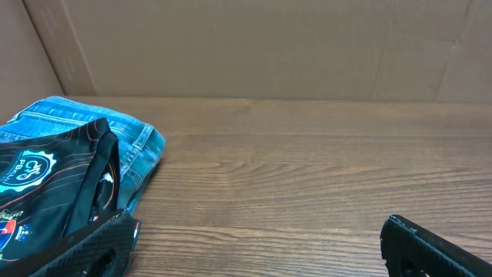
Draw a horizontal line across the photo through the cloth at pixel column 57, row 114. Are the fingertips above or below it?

below

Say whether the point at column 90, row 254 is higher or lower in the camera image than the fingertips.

lower

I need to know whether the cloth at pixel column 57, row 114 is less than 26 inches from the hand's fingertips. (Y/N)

Y

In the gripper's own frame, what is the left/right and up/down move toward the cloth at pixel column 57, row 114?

left by 10.2 inches / down by 2.2 inches

